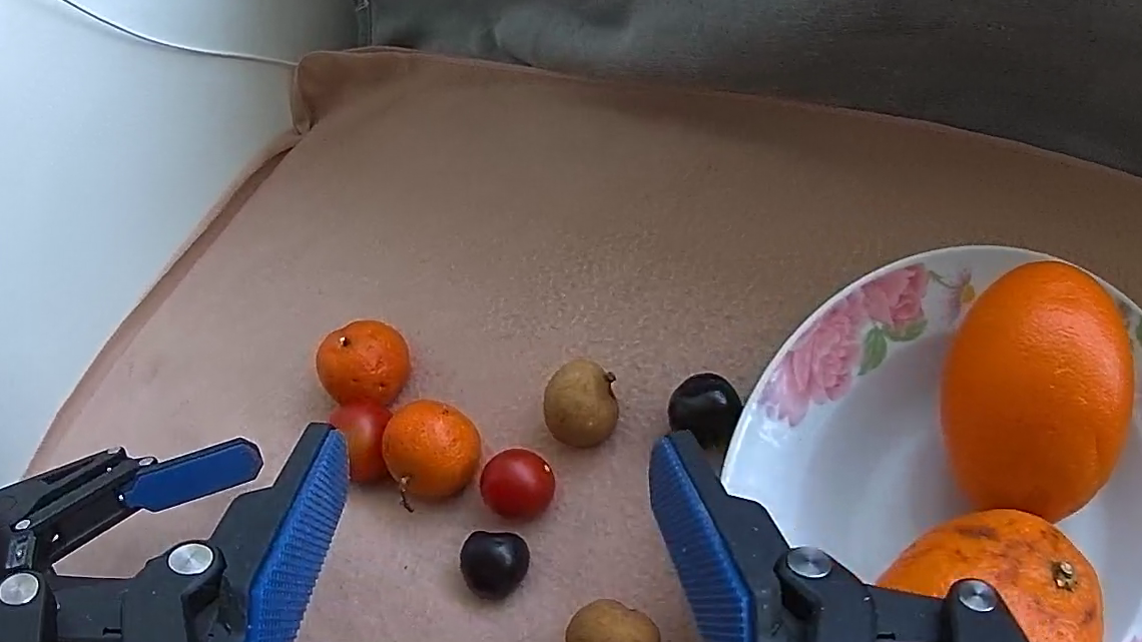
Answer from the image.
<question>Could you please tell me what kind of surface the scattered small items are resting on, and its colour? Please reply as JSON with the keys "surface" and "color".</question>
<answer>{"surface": "fabric", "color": "pinkish tan"}</answer>
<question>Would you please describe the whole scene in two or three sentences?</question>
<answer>Several small round fruits in orange, red, brown and very dark colours are scattered on a pinkish-tan fabric surface. On the right, a white plate with pink flowers on its rim holds two larger orange fruits. Black gripper parts with blue pads reach in from the bottom of the view, and there is dark grey material at the back.</answer>
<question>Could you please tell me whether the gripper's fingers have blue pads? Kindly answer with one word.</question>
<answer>Yes</answer>
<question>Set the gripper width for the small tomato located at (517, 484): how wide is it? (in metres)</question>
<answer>0.026 metres</answer>
